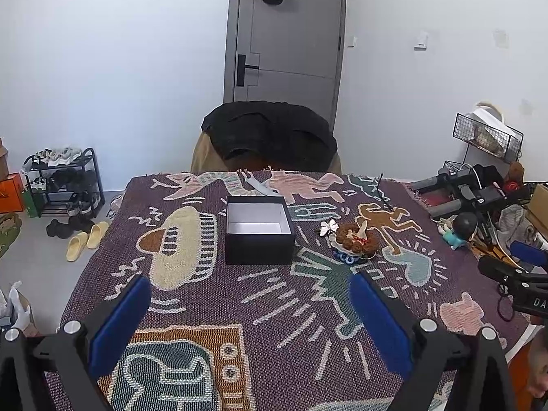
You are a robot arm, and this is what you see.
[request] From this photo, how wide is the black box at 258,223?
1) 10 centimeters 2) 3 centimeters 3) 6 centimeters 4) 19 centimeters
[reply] 1
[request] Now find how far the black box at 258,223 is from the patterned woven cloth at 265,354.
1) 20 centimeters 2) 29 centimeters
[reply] 1
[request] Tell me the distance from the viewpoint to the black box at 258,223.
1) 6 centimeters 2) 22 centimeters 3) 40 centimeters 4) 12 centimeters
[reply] 3
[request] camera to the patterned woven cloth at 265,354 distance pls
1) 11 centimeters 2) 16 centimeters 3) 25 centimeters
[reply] 3
